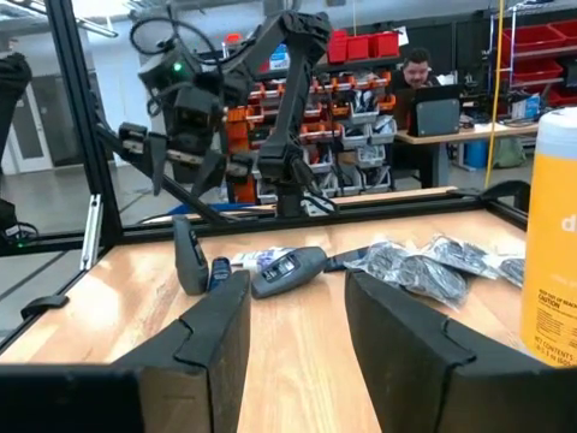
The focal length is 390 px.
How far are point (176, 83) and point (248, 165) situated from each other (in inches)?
5.77

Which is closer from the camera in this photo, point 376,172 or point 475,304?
point 475,304

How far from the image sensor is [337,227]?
735 mm

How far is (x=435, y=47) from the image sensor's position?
442.4cm

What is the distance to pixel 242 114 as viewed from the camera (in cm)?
246.9

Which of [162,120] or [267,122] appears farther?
[267,122]

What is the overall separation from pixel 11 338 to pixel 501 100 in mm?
2737

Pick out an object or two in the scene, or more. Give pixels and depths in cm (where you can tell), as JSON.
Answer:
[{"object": "person", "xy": [420, 72]}, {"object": "bottles", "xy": [287, 271], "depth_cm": 51.9}]

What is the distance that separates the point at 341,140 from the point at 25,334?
7.104 feet

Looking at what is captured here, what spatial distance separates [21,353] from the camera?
1.399ft

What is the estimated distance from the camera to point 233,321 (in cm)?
7.4

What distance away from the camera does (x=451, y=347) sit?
65 mm

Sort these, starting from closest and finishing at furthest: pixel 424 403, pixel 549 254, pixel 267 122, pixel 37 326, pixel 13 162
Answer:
pixel 424 403 → pixel 549 254 → pixel 37 326 → pixel 267 122 → pixel 13 162

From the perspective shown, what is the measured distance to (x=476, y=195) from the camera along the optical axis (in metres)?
0.772

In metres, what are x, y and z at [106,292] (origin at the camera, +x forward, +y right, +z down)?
(0.557, -0.271, 0.113)

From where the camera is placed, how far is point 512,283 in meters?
0.489

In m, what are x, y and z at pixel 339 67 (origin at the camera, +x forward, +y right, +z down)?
(2.527, 0.322, -0.951)

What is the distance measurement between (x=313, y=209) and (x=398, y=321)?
2.296 ft
